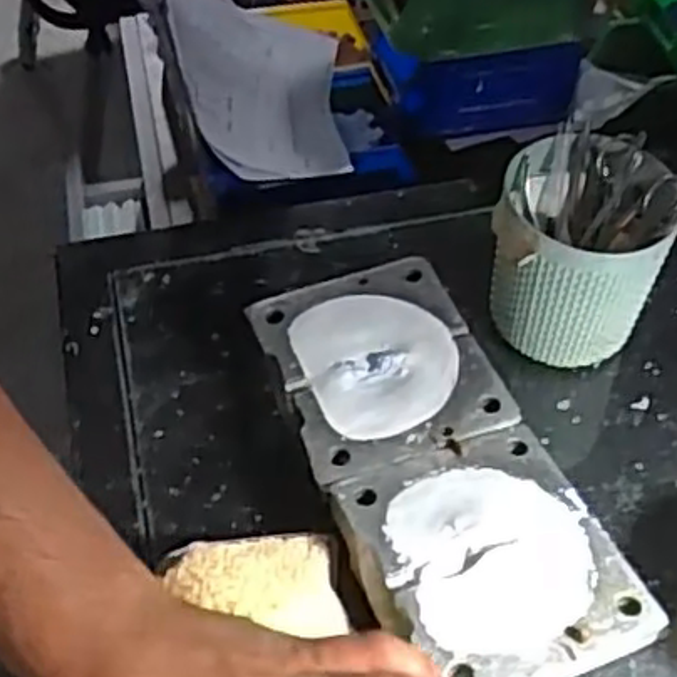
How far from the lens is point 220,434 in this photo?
0.571 m

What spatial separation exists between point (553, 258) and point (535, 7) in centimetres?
35.7

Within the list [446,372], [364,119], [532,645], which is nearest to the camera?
[532,645]

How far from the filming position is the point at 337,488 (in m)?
0.502

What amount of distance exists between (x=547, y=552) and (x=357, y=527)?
0.299 feet

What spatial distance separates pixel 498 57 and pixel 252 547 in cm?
50.8

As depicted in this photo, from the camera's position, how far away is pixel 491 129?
2.860 feet

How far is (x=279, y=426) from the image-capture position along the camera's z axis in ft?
1.869

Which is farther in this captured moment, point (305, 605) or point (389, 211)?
point (389, 211)

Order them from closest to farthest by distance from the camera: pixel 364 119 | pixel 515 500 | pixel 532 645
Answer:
pixel 532 645, pixel 515 500, pixel 364 119

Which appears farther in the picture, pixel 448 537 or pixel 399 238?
pixel 399 238

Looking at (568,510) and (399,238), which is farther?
(399,238)

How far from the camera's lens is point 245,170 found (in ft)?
2.345

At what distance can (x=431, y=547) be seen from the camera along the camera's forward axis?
47.5 centimetres

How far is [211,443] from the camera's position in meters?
0.567

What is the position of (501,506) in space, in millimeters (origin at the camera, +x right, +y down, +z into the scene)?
(80, 82, 492)

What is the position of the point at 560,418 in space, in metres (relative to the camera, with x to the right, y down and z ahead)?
(0.130, 0.046, 0.582)

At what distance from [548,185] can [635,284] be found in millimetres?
82

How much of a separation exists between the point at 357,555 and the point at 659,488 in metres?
0.186

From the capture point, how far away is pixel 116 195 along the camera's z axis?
1231mm

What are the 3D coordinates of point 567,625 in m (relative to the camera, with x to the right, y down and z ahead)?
(0.103, 0.129, 0.452)

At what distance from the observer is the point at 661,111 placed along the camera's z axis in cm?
76.4

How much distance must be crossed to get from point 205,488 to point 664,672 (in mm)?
252
